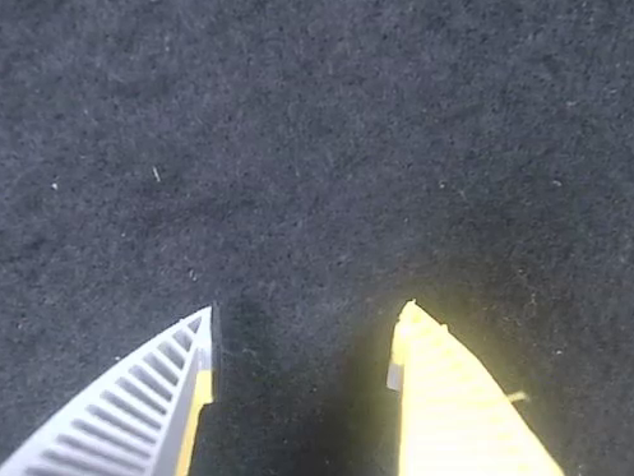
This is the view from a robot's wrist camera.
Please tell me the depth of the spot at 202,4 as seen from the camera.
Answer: 12.6 centimeters.
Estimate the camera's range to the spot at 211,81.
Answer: 12.8 centimeters.
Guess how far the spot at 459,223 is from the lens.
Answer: 14.4 centimeters.
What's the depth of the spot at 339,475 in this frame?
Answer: 14.4 centimeters.
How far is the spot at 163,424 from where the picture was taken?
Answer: 8.8 centimeters.
